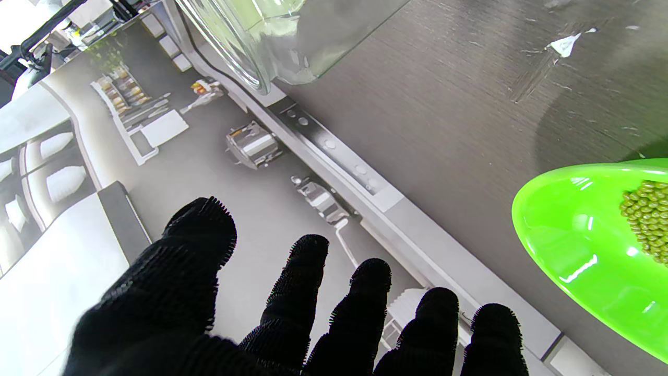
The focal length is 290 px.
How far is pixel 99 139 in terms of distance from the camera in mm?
726

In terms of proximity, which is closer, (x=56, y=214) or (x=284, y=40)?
(x=284, y=40)

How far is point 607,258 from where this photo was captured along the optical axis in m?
0.214

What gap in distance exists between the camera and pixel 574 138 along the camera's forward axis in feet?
0.635

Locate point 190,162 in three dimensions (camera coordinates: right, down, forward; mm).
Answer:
(-314, -87, 661)

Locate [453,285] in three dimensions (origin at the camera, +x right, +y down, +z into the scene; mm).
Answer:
(212, 143, 475)

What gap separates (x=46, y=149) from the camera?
0.728 m

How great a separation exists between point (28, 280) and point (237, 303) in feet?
1.439

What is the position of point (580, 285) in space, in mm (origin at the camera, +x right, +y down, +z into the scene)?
(198, 67, 219)

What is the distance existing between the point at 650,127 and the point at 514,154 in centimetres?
9.7

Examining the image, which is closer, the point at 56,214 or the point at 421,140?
the point at 421,140

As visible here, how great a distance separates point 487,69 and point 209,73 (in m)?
0.800

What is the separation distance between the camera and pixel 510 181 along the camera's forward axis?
0.917 ft

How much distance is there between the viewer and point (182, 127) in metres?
0.721

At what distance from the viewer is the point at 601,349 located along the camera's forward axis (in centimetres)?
36.4

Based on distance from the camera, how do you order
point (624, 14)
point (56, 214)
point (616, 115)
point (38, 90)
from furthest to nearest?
point (38, 90)
point (56, 214)
point (616, 115)
point (624, 14)

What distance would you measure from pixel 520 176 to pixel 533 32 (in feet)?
0.447

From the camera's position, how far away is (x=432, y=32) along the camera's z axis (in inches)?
9.00

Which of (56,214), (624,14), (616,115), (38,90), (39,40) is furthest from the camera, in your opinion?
(39,40)

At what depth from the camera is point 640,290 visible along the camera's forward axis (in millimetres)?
205

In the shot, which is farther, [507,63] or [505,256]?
[505,256]

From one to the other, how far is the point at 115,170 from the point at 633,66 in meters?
0.841

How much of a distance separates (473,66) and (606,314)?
0.212 m
